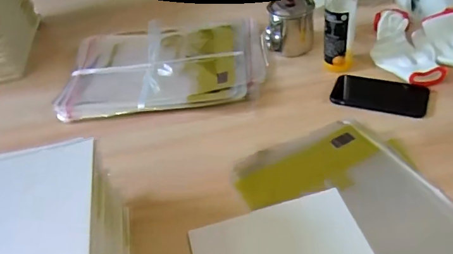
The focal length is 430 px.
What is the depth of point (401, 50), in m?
0.769
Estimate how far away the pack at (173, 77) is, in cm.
83.4
